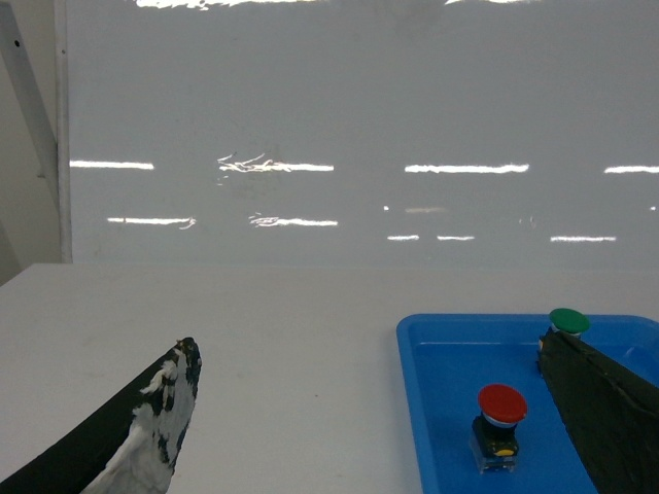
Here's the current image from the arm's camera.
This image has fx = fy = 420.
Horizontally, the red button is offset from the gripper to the right.
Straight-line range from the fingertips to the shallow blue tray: 16.2 inches.
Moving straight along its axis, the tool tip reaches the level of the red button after 5.9 inches.
